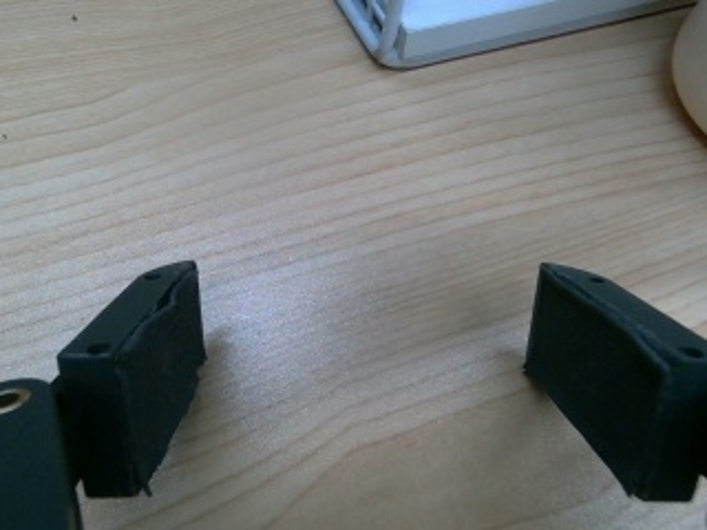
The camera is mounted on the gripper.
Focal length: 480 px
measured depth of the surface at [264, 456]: 9.4 cm
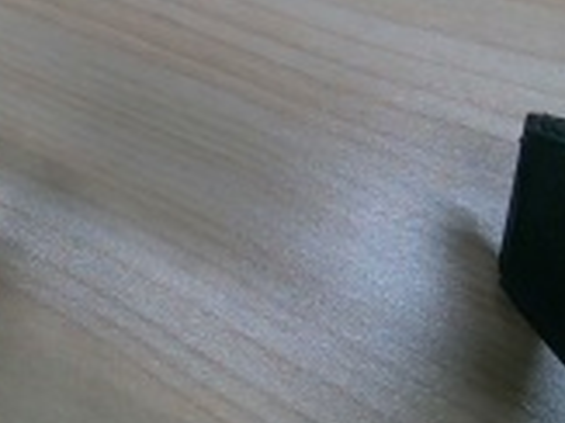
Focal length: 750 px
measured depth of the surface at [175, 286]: 10.3 cm
